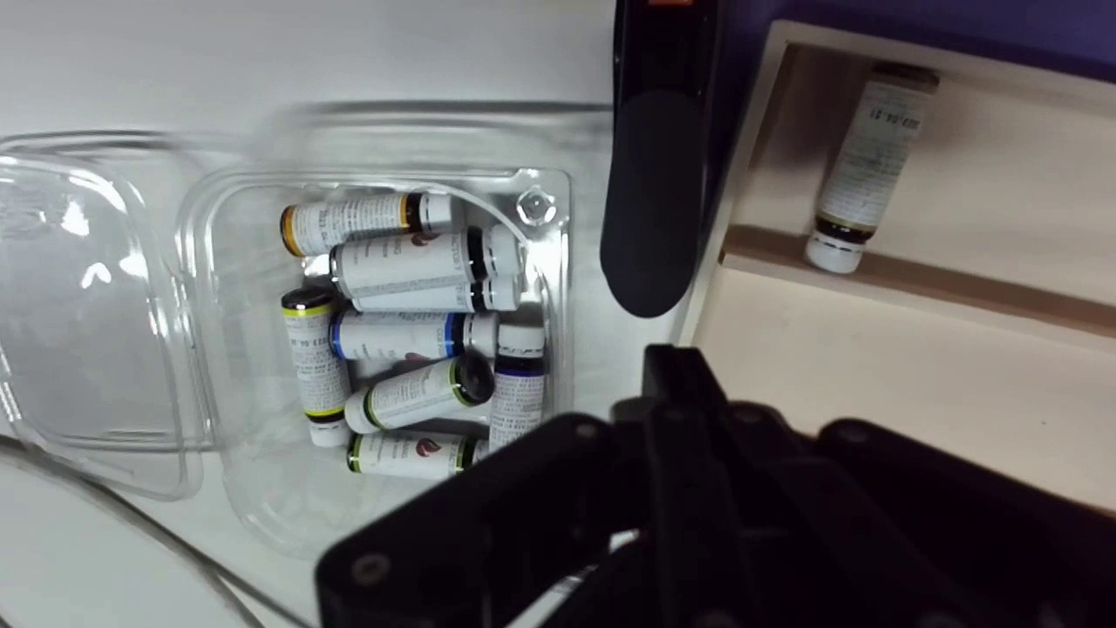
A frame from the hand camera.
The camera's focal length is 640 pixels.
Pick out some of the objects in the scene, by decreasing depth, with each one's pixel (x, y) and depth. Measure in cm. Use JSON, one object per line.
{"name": "clear plastic container", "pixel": [134, 344], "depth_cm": 33.5}
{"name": "small labeled bottle", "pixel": [400, 453], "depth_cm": 31.8}
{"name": "small labeled bottle", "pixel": [323, 378], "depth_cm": 30.7}
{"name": "small labeled bottle", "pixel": [354, 336], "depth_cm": 29.6}
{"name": "small labeled bottle", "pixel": [520, 374], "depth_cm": 29.1}
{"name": "small labeled bottle", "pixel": [440, 389], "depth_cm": 28.4}
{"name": "small labeled bottle", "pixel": [307, 229], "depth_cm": 28.2}
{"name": "small labeled bottle", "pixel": [501, 293], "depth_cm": 28.0}
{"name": "small labeled bottle", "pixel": [420, 261], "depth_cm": 26.0}
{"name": "small labeled bottle", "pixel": [858, 189], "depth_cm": 24.5}

